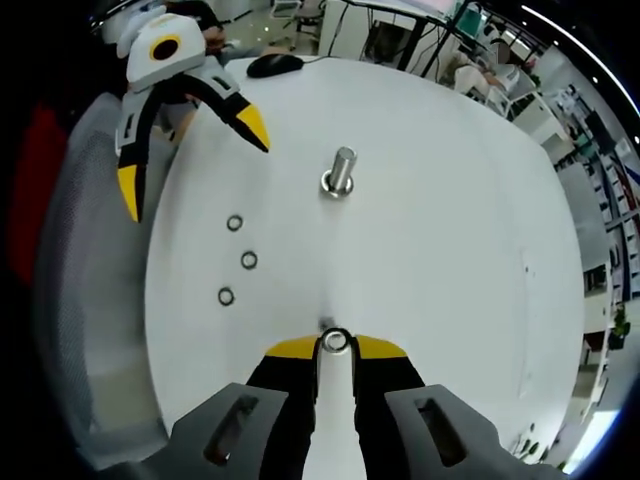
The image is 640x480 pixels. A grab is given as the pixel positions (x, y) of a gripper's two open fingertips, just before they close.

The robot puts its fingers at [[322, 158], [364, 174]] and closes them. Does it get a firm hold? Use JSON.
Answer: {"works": true}

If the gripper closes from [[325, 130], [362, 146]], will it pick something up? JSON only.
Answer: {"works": false, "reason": "misses"}

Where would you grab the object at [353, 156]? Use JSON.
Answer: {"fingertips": [[321, 167], [359, 179]]}

